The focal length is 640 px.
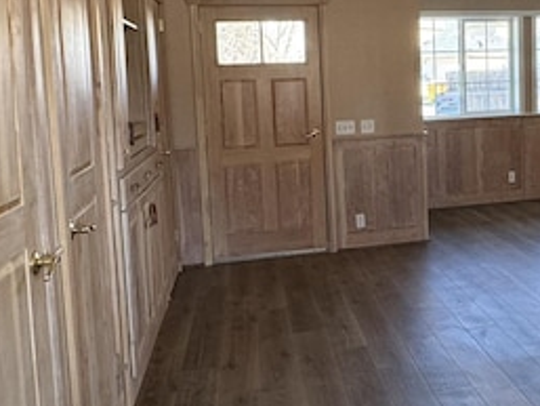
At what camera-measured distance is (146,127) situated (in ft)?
14.0

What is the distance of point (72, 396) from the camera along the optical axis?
7.76 feet

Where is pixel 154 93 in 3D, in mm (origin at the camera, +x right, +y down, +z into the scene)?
(-722, -746, 4503)

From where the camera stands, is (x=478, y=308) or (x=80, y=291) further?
(x=478, y=308)

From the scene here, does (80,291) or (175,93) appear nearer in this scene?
(80,291)

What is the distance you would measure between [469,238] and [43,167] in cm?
431

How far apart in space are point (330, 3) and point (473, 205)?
294cm

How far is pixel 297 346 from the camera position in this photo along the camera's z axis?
12.4 feet

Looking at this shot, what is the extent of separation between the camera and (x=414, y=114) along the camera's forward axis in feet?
17.9

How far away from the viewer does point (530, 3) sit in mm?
6457

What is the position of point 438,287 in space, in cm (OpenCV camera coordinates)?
(119, 59, 446)

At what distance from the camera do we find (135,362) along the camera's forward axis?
3456mm

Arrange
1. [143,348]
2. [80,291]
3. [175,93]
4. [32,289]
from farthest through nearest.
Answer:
1. [175,93]
2. [143,348]
3. [80,291]
4. [32,289]

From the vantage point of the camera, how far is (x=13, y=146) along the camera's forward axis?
1.88 m

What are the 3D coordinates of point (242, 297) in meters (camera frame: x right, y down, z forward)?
(-0.14, 0.63, 4.70)

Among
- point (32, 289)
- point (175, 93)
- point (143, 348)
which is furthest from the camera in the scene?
point (175, 93)

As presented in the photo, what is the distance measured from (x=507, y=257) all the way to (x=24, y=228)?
3.94 m

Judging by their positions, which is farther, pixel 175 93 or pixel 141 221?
pixel 175 93

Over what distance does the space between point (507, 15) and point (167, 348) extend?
493cm

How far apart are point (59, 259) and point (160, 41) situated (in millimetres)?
3192

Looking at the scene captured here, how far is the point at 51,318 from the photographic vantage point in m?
2.18

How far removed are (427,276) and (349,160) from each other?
130 cm

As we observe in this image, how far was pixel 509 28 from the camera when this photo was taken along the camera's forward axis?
6598 mm
